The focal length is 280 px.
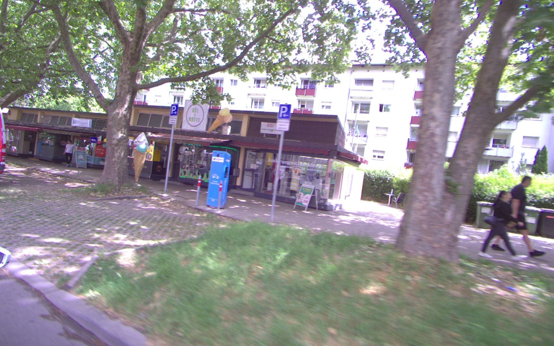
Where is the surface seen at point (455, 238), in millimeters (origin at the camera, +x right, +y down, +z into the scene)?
(2718, 852, 4363)

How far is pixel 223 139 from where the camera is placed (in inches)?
528

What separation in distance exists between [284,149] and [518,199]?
25.9 feet

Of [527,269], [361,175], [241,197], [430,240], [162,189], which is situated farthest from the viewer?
[361,175]

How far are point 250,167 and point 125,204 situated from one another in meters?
7.21

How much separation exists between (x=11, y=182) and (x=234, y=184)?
9.80 metres

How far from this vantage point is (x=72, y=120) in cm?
2091

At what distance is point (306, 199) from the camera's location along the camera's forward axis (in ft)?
35.9

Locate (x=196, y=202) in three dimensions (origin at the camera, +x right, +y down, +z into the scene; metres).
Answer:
(-2.82, 0.73, 9.80)

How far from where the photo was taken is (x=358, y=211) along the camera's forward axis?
1304cm

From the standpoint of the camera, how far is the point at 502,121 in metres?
4.49

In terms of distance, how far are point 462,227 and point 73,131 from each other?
79.2 feet

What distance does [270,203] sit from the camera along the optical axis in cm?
1184

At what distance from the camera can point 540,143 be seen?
28763 millimetres

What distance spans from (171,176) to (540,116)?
1560 centimetres

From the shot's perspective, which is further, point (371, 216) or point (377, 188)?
point (377, 188)

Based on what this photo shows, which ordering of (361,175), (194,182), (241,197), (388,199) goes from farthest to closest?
(388,199) → (361,175) → (194,182) → (241,197)

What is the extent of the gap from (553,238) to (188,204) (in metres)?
13.8

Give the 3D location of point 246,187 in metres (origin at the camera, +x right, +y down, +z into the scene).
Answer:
(-1.66, 0.35, 14.96)

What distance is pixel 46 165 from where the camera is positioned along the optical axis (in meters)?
19.2

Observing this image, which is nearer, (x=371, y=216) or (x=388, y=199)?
(x=371, y=216)

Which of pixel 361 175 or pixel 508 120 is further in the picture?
pixel 361 175

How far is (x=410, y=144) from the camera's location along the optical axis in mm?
32776
